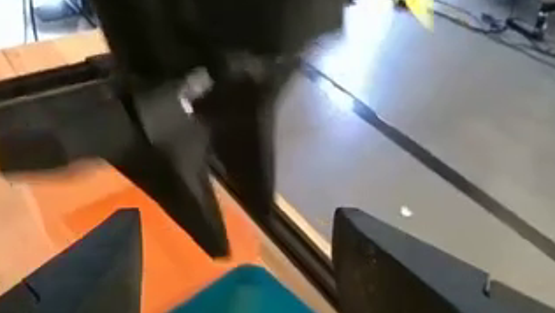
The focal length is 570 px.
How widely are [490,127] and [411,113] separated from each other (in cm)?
30.6

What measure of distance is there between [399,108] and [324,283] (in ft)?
6.540

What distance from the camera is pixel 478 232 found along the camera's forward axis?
189.3 cm

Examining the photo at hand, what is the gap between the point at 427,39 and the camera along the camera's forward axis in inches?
116.30

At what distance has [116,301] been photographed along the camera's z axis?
3.10 inches

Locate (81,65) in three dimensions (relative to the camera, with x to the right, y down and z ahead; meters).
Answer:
(-0.251, -0.116, 0.701)

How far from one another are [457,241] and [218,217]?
170.3 centimetres

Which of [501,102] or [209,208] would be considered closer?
[209,208]

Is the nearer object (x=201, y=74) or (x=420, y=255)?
(x=420, y=255)

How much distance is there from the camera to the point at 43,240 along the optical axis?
1.616ft

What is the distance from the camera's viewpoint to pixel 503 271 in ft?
5.839

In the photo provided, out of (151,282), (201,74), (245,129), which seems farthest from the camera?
(151,282)

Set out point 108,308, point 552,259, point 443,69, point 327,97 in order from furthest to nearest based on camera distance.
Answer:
point 443,69, point 327,97, point 552,259, point 108,308

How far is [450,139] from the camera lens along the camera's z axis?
2279 millimetres

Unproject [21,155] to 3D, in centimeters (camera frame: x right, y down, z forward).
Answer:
(-8.6, 0.0, 18.1)

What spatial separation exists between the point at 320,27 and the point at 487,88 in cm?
257.8

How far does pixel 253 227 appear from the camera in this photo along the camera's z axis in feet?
1.782

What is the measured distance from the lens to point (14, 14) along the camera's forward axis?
2.538 metres

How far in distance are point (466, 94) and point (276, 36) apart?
2509mm

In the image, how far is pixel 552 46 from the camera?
3038 millimetres

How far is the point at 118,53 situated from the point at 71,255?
0.539 feet

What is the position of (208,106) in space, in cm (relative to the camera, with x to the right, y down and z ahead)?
(-3.5, -2.5, 28.2)

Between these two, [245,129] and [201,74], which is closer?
[201,74]
